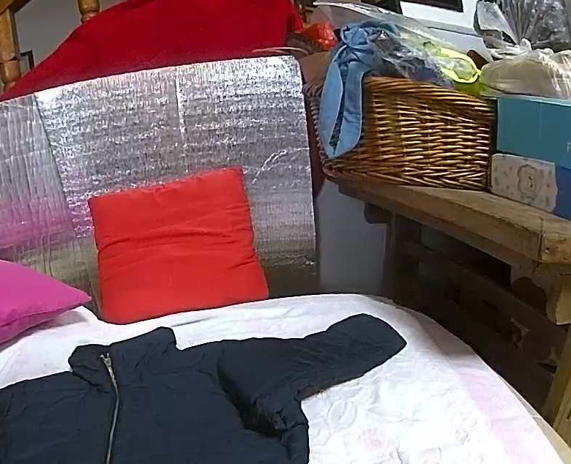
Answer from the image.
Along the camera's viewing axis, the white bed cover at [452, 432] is fifty-one centimetres out.
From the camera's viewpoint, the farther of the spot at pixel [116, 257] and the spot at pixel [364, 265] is the spot at pixel [364, 265].
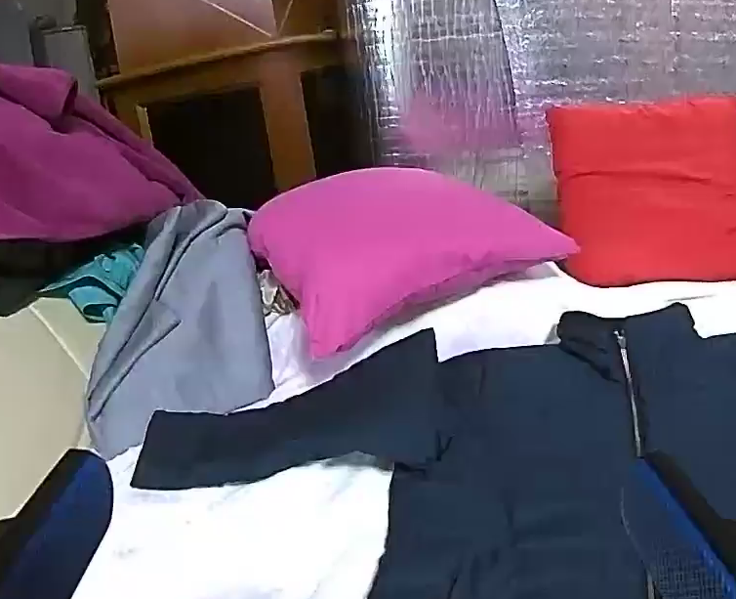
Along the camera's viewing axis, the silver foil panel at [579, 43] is one hundred three centimetres out.
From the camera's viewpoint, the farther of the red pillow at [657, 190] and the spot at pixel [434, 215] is the red pillow at [657, 190].
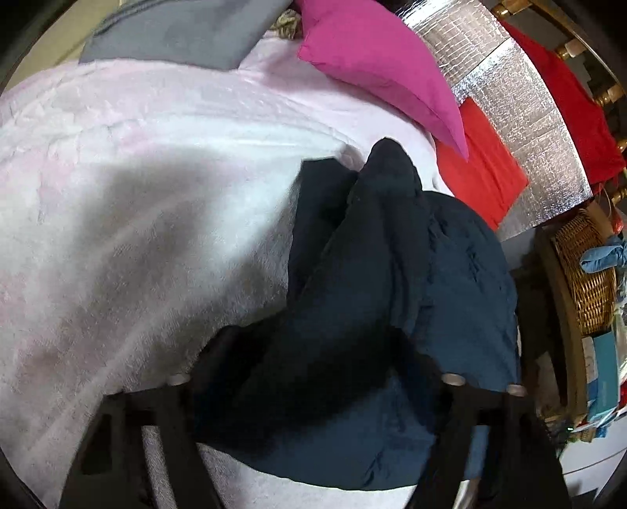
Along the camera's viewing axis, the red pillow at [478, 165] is fifty-nine centimetres out.
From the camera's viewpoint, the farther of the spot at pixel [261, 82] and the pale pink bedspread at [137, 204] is the spot at pixel [261, 82].
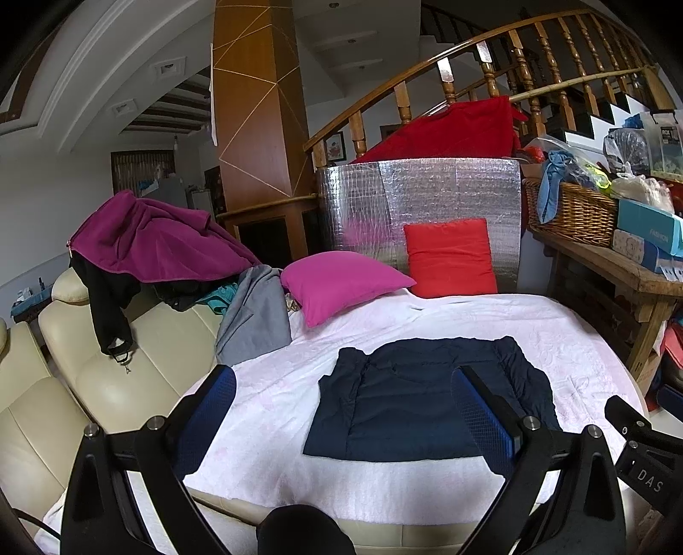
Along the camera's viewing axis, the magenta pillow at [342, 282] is eighty-four centimetres out.
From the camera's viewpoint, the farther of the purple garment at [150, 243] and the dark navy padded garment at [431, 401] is the purple garment.
